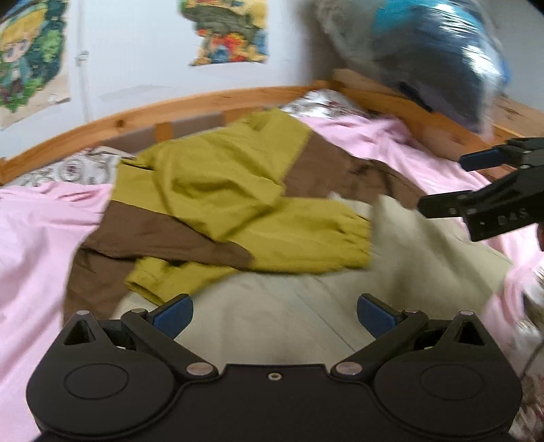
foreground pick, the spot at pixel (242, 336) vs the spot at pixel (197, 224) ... spot at pixel (242, 336)
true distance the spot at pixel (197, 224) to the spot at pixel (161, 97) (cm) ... 45
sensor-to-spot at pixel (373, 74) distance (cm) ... 48
